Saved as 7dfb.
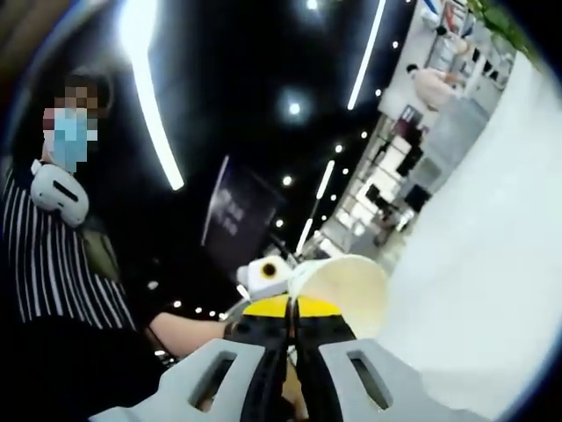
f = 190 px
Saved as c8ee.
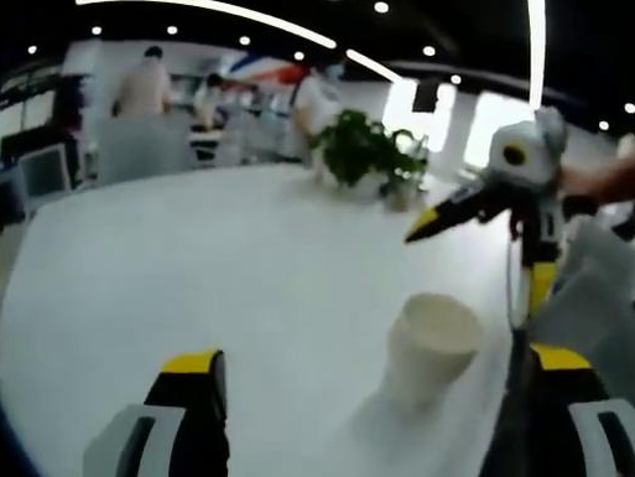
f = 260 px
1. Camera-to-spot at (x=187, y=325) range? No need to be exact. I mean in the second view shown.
The depth is 0.3 m.
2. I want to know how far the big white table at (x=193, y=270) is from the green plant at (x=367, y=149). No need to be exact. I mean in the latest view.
That's roughly 0.6 m.
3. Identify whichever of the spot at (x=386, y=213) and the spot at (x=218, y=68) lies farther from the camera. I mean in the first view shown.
That would be the spot at (x=386, y=213).
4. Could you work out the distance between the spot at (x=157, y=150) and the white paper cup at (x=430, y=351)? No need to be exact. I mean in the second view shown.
approx 1.1 m
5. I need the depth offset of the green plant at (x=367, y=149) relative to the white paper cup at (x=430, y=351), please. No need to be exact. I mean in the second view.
by 0.6 m
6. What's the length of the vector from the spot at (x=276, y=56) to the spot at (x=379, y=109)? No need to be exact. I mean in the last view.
Estimated: 2.6 m.
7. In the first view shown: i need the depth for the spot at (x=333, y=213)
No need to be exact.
It's 6.3 m away.
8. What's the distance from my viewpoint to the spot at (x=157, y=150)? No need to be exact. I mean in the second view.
It's 0.9 m away.
